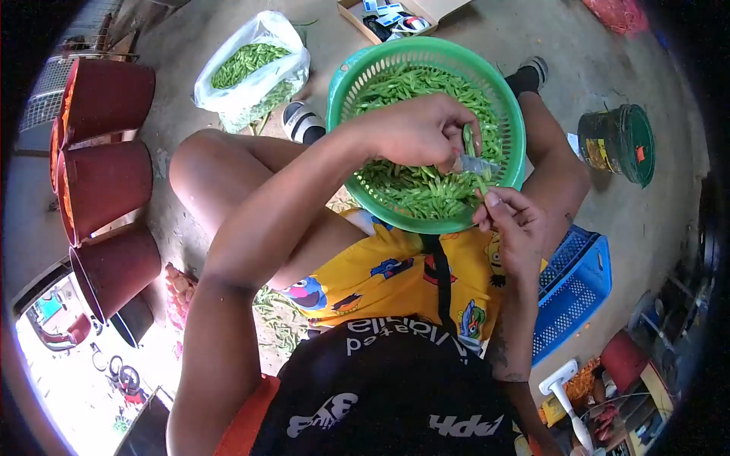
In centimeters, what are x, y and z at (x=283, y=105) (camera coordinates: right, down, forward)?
(-26.4, -42.2, 67.1)

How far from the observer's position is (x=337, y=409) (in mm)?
132

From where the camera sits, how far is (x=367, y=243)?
1.282ft

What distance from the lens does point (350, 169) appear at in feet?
0.740

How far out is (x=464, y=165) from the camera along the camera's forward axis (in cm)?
24.9

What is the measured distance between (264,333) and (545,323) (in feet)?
4.286

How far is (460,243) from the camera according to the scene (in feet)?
1.356

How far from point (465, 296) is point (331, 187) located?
276 mm

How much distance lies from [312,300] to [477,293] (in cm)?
27.2

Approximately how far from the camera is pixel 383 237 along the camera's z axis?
0.426 m

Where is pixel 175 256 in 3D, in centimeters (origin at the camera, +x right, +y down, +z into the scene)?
(-94.6, 12.5, 90.9)

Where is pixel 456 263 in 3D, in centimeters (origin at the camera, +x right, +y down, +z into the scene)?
(17.1, 5.7, 39.8)

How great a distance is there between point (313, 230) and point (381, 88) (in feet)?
0.877

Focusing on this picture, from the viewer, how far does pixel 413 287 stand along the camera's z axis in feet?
1.165

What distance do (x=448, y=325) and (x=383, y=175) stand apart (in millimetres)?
263

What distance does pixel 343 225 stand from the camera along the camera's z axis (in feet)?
1.302

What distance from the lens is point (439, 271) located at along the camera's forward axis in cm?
36.8
